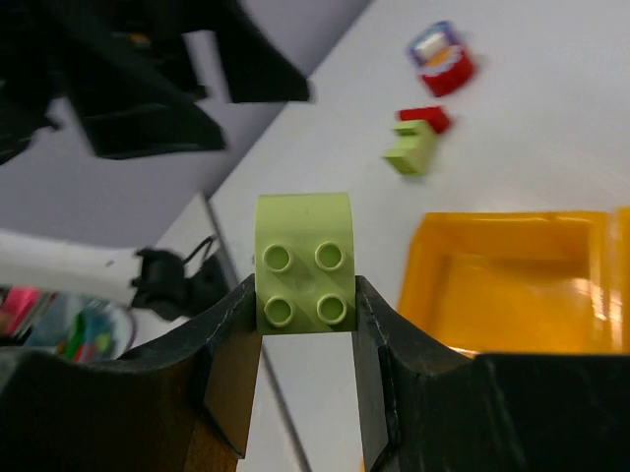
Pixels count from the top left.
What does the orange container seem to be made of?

Plastic

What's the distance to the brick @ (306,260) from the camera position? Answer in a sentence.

I'd say 12.3cm.

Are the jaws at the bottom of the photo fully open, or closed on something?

Closed on something

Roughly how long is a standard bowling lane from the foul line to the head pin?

It is 60 feet, or about 18.3 metres.

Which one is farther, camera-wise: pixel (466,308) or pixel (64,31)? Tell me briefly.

pixel (466,308)

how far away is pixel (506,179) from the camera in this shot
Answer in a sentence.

It's roughly 39.6cm from the lens.

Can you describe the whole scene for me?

A dark gripper holds a light green toy block up close to the camera, with its round studs facing us. Behind it, out of focus, are a white tabletop with an orange container and a few more colourful blocks. On the left are more dark gripper-like parts, a white arm-like shape, and a jumble of coloured things in the lower corner.

